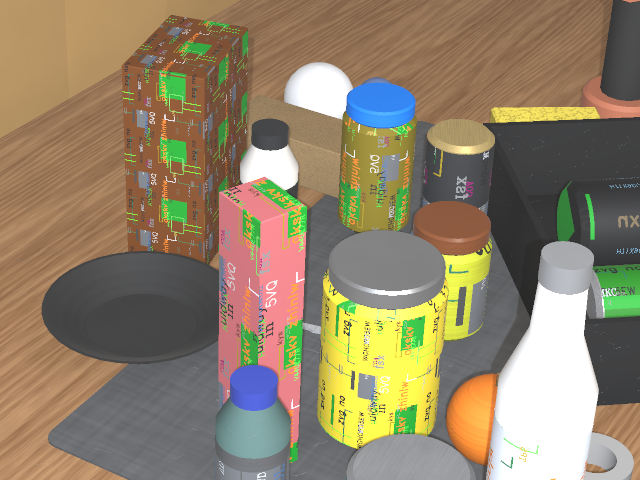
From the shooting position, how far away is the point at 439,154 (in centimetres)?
118.8

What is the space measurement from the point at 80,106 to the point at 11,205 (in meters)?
0.191

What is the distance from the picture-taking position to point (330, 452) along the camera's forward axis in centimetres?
107.8

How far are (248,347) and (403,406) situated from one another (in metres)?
0.124

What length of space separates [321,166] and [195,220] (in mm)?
164

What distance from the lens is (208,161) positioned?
122.0 cm

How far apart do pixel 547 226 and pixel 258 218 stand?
458 millimetres

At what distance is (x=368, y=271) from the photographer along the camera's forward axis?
1.024 m

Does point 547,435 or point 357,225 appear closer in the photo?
point 547,435

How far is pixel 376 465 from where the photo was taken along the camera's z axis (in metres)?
1.015

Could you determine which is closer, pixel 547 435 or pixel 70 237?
pixel 547 435

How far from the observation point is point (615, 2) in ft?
4.731

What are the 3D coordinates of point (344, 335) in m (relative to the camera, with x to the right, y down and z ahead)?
(0.016, 0.064, 1.030)

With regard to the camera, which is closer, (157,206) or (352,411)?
(352,411)

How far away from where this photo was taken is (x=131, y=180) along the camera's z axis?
124.0 centimetres

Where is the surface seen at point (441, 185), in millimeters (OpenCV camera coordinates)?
(94, -42, 1199)

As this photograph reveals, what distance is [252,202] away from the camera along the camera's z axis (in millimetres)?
959

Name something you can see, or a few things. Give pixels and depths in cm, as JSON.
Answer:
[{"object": "ball", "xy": [319, 89], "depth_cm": 143.0}, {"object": "jar", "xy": [381, 337], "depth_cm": 101.9}]
